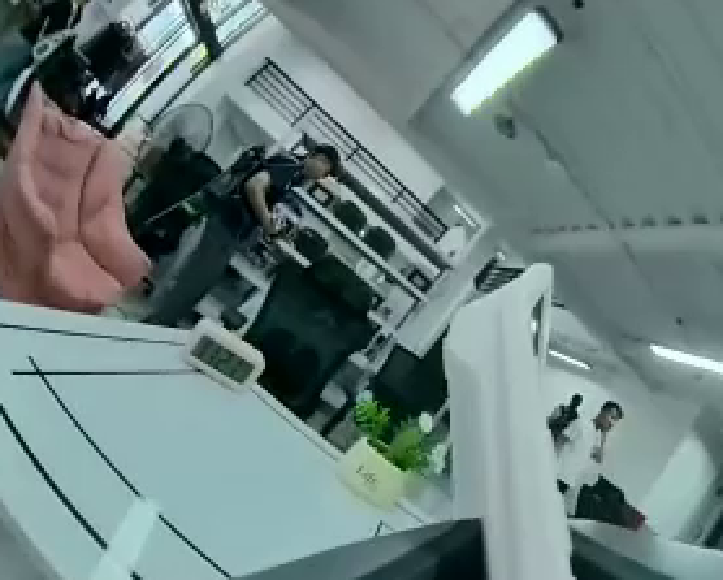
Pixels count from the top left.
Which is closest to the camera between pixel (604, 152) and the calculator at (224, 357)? calculator at (224, 357)
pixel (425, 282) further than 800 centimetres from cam No
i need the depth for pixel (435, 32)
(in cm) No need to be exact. 263
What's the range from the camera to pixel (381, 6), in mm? 2841
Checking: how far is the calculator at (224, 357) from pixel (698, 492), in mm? 6046
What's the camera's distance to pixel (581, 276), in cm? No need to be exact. 398
